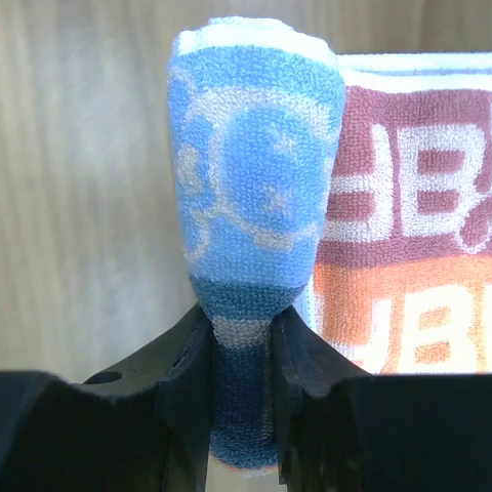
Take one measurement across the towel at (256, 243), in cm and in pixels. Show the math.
True span ≈ 12.6 cm
Edge pixels: (256, 19), (256, 469)
Span in the image = 469 - 19 = 450 px
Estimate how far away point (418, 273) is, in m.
0.16
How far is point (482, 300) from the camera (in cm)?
17.0
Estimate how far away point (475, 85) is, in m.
0.15
